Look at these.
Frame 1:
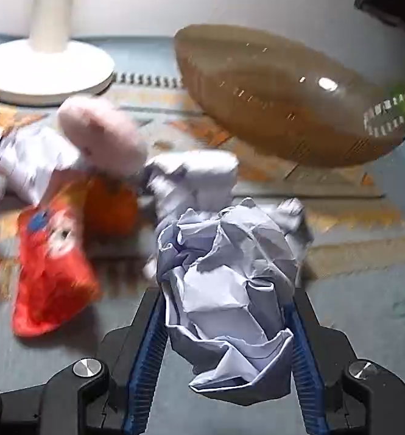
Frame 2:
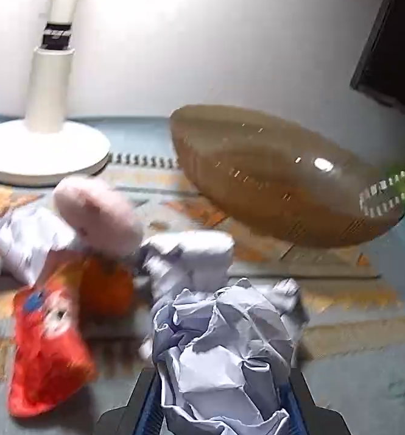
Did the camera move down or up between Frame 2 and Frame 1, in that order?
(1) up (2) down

2

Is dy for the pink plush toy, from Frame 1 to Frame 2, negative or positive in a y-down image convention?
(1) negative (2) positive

2

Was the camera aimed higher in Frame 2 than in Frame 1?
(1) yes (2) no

1

